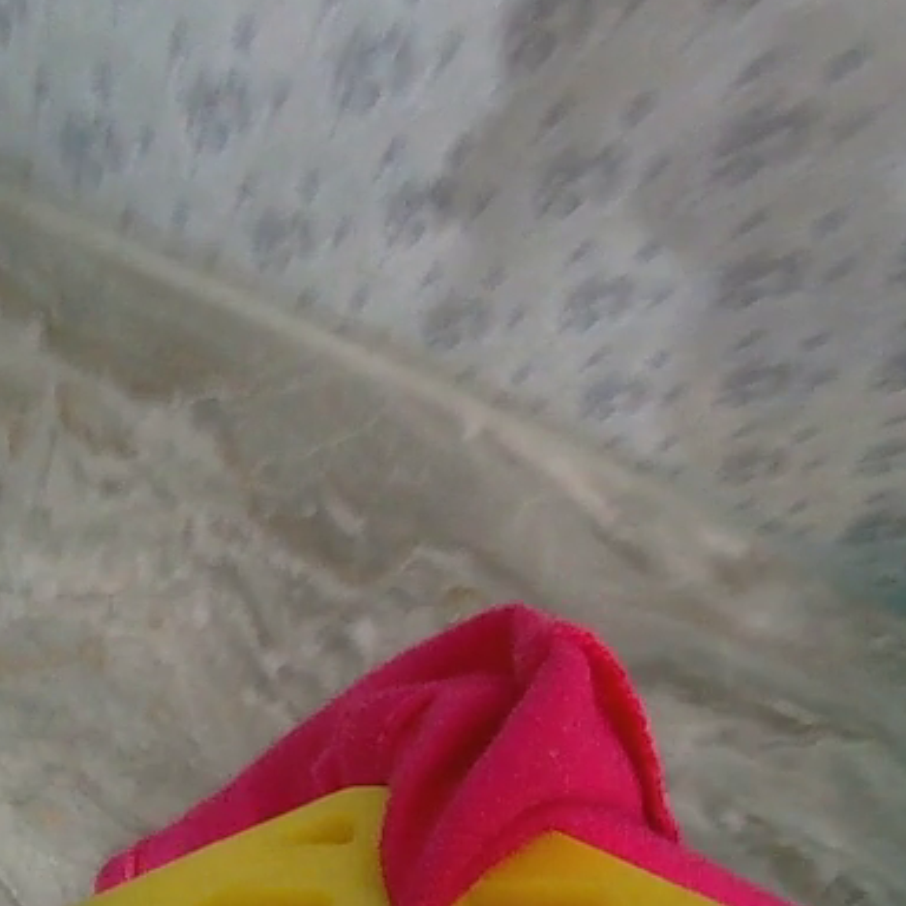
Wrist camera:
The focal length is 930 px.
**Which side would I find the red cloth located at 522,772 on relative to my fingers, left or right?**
Right

